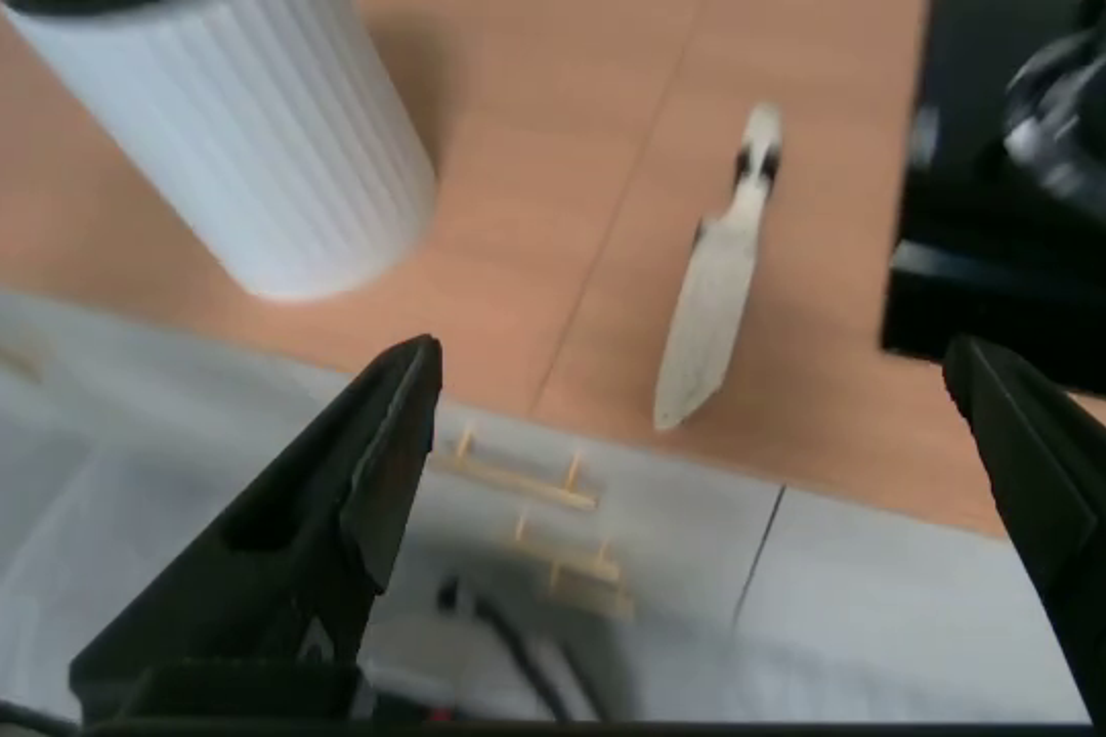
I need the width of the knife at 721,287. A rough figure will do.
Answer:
The knife at 721,287: about 2 inches.
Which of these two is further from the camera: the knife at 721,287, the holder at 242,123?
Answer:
Probably the knife.
